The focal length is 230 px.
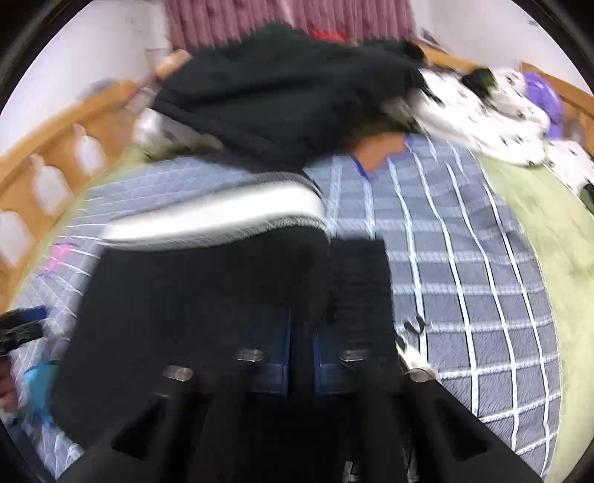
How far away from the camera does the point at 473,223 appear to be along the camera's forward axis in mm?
215

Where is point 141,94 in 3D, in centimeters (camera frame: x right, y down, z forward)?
(-49.4, -48.8, 44.7)

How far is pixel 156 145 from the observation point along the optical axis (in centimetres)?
48.3

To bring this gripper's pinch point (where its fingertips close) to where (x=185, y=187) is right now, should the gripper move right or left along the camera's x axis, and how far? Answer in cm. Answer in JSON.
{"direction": "left", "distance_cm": 22.1}

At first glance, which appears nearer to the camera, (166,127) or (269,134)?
(269,134)

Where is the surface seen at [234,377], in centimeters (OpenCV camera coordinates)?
(-2.2, 4.1, 6.5)

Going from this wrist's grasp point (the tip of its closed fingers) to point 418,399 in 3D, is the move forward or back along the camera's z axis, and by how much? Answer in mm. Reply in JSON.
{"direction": "back", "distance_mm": 76}

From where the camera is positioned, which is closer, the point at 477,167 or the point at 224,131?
the point at 477,167

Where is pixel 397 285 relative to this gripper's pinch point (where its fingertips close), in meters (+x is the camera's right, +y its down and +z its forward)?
(0.083, -0.008, 0.058)

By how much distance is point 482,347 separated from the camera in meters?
0.127

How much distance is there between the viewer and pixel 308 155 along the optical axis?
12.46 inches

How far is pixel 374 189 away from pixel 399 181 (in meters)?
0.042

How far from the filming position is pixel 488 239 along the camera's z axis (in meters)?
0.196

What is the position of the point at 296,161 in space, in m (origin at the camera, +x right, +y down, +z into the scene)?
(-0.007, -0.133, 0.315)

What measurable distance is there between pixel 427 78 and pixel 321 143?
2.141ft

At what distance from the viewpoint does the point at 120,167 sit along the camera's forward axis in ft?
2.369

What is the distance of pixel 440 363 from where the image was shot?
0.131 m

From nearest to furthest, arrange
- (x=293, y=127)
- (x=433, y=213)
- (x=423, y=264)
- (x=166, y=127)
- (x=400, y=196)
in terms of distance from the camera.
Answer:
(x=423, y=264), (x=433, y=213), (x=400, y=196), (x=293, y=127), (x=166, y=127)

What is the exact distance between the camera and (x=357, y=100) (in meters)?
0.289

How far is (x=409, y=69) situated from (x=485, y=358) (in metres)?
0.466

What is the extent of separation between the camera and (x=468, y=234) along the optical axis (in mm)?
209

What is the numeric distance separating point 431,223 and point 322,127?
204mm

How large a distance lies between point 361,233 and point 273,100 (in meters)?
0.258

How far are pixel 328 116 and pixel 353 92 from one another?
6.1 centimetres

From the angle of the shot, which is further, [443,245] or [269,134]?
[269,134]

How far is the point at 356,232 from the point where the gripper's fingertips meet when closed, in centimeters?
13.5

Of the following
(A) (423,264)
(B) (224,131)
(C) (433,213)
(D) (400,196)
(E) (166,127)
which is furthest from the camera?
(E) (166,127)
